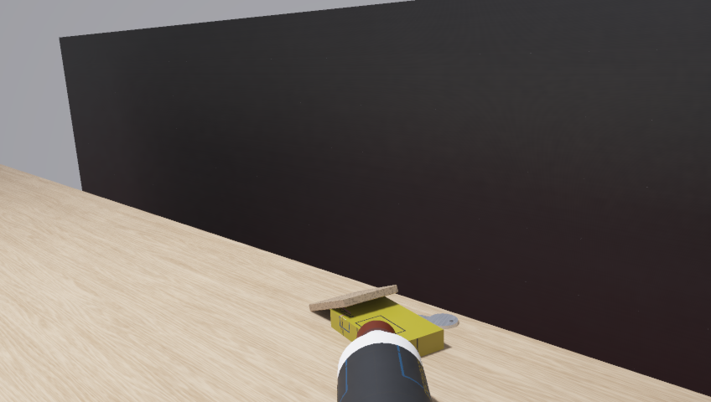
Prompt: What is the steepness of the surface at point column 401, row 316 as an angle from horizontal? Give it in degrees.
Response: 0

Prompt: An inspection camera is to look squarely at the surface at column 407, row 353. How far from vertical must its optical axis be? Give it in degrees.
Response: 37

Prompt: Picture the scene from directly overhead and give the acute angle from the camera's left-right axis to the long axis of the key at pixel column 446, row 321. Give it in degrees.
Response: 8

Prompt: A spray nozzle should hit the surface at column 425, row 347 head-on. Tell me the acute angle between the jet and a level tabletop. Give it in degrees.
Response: 0

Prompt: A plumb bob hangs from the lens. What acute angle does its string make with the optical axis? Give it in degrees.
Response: 76

